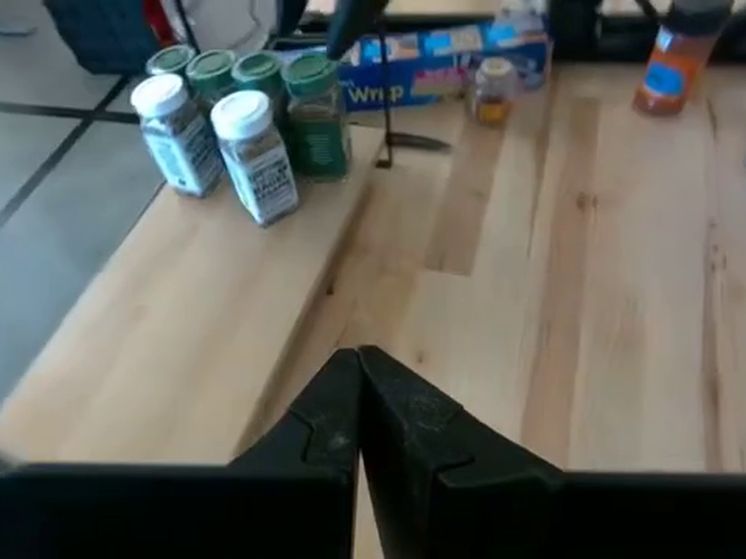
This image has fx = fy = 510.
- Sorting detections by x descending, would the white lid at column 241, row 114 come after or before an object sitting exactly at the image centre?
A. before
B. after
- B
- Would a gripper entering from the left border of the photo reach the white lid sooner than one entering from the right border?
A. no
B. yes
- B
